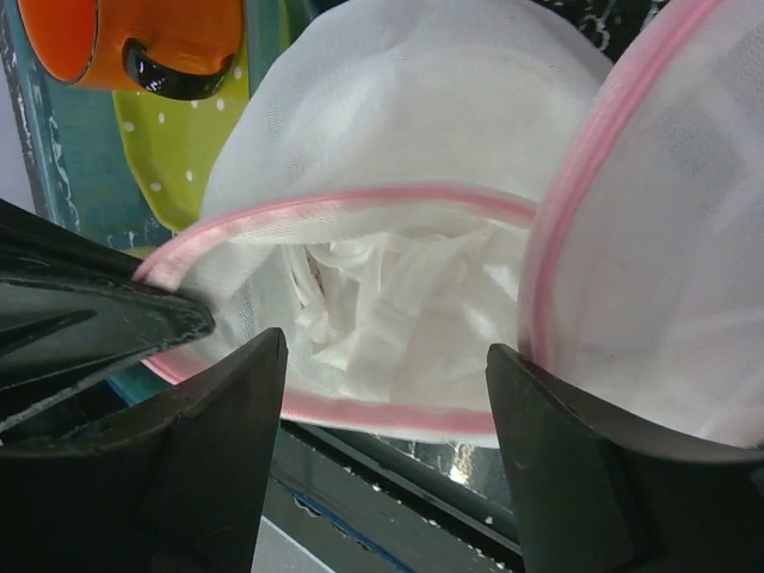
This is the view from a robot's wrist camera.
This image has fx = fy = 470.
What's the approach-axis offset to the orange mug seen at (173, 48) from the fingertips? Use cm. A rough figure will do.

about 17 centimetres

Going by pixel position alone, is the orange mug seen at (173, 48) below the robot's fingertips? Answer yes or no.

no

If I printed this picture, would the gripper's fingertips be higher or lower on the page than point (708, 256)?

lower

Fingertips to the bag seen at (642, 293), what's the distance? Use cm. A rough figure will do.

about 8 centimetres

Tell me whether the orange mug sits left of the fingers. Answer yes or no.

yes

